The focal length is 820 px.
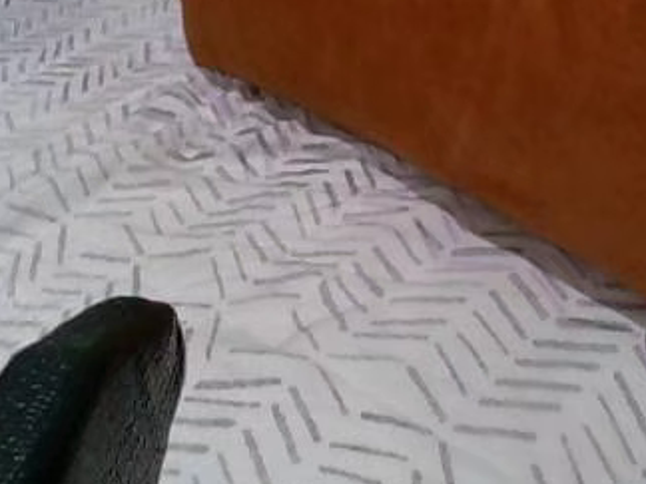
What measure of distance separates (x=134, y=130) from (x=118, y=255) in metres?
0.120

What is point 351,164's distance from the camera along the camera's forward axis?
46.3 cm

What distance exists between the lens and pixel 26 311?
415 millimetres

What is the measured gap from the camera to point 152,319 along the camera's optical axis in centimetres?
9.4

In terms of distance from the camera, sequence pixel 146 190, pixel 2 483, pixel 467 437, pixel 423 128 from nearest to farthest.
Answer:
pixel 2 483
pixel 467 437
pixel 423 128
pixel 146 190

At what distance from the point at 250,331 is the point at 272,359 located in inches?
0.84

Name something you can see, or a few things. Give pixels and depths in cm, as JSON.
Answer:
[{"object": "cushion", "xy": [561, 16], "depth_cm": 33.2}]

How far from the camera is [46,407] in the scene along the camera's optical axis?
0.068m

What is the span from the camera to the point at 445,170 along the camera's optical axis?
0.405 metres

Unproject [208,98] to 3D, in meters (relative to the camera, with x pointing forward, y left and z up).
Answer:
(0.539, 0.074, 0.094)

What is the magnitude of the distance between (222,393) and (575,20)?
216mm

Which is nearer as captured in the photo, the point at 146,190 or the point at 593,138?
the point at 593,138

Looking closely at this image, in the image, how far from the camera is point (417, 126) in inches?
16.08

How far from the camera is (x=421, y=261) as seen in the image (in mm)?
394

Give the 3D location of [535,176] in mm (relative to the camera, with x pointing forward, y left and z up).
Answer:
(359, -96, 29)

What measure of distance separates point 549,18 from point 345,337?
16.4cm

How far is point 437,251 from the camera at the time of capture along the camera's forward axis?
39.9 centimetres

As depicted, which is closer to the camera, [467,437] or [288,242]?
[467,437]
